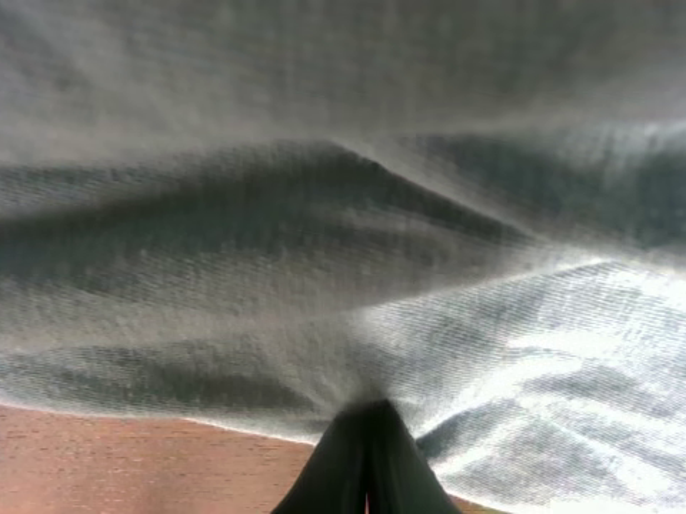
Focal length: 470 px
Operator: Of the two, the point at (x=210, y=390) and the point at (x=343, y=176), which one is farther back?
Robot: point at (x=210, y=390)
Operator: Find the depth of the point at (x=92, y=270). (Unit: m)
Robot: 0.078
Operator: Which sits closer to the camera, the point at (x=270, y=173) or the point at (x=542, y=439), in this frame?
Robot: point at (x=270, y=173)
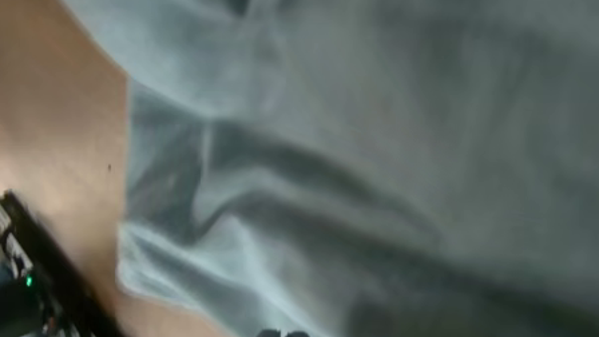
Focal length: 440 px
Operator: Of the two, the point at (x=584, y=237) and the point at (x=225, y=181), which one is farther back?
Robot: point at (x=225, y=181)
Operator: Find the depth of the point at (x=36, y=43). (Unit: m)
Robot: 0.348
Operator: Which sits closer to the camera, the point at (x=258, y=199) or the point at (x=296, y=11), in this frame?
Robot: point at (x=296, y=11)
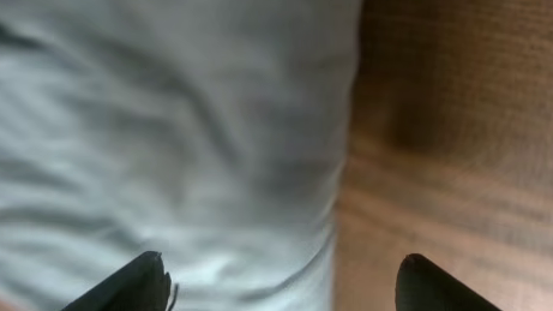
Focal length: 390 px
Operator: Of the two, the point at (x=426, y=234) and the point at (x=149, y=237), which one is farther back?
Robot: point at (x=149, y=237)
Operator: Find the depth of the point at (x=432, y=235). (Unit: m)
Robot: 0.129
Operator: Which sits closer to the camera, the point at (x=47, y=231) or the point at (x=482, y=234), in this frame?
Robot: point at (x=482, y=234)
